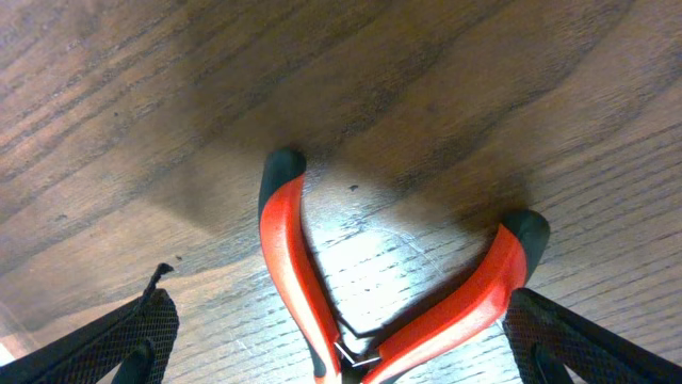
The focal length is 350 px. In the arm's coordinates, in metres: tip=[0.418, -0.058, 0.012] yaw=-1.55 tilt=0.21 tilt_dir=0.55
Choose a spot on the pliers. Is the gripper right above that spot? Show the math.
Pliers: at (470, 309)
Going straight down, the gripper lands at: (345, 275)
Offset right in the picture ≈ 0.039 m
Offset up in the picture ≈ -0.003 m
Picture right, in the arm's axes = (cos(yaw), sin(yaw)) = (cos(-1.55), sin(-1.55)) = (0.021, -1.000)
Picture up, in the arm's axes = (-sin(yaw), cos(yaw)) = (1.000, 0.021)
Move = offset right * picture right + offset up * picture up = 0.039 * (0.021, -1.000) + (-0.003) * (1.000, 0.021) = (-0.002, -0.039) m
New position = tip + move = (0.418, -0.058) + (-0.002, -0.039) = (0.416, -0.097) m
Length of the move = sqrt((-0.002)^2 + (-0.039)^2) = 0.039 m
Lined up (within 0.02 m)? 0.039 >= 0.02, so no
